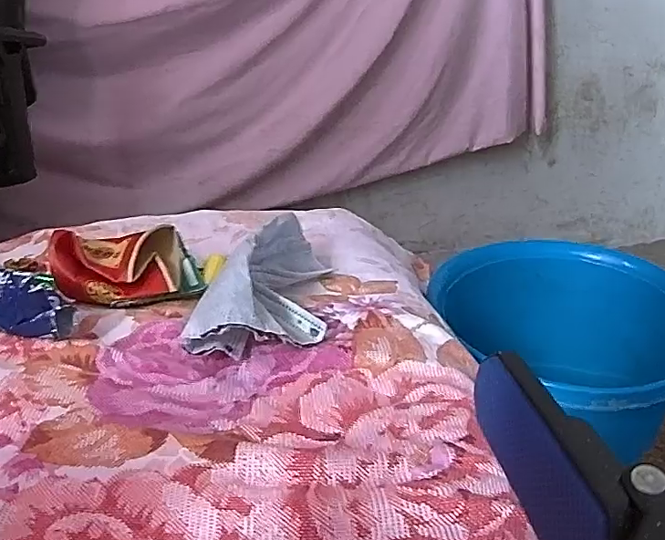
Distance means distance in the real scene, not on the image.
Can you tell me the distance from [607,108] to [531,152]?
306 millimetres

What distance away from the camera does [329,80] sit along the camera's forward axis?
3.870 ft

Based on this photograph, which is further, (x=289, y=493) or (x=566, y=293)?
(x=566, y=293)

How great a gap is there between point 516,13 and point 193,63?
0.78m

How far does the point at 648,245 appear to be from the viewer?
1.72 m

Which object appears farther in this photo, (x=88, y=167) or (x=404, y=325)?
(x=88, y=167)

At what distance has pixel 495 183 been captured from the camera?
4.806 feet

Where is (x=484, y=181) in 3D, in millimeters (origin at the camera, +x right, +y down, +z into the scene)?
(413, -224, 1455)

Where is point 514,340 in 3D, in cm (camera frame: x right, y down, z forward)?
(19.1, 7.6, 56.4)

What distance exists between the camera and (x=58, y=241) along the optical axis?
1.144 ft

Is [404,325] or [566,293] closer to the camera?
[404,325]

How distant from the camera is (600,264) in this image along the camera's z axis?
522 millimetres

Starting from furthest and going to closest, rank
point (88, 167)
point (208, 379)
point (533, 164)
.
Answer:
point (533, 164)
point (88, 167)
point (208, 379)

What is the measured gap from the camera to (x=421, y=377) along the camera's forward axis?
0.923 ft

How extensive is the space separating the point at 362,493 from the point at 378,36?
1.13 metres

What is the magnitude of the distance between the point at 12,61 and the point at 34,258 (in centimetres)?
53.2

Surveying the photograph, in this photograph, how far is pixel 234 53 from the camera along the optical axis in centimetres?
112.3

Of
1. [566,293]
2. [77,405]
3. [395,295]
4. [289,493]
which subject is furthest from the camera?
[566,293]

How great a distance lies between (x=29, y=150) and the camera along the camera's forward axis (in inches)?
33.03

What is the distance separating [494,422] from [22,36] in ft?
3.00

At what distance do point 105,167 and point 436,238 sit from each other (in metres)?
0.86

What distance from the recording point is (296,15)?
44.29 inches

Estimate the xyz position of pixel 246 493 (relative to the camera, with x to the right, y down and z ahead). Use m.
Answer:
(-0.029, 0.085, 0.199)
